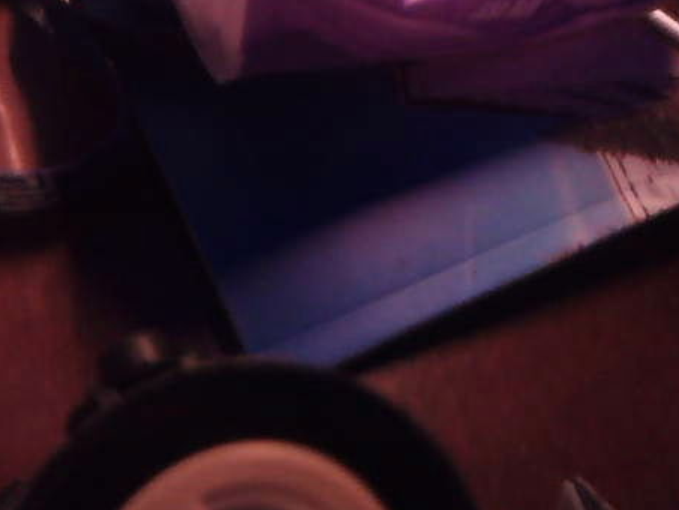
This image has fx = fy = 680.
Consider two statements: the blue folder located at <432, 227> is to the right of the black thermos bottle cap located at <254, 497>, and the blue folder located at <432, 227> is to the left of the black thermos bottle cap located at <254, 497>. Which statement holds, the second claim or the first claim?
The first claim

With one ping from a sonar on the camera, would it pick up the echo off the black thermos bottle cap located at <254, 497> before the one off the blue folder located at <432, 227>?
Yes

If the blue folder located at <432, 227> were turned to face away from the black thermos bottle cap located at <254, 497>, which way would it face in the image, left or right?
Right

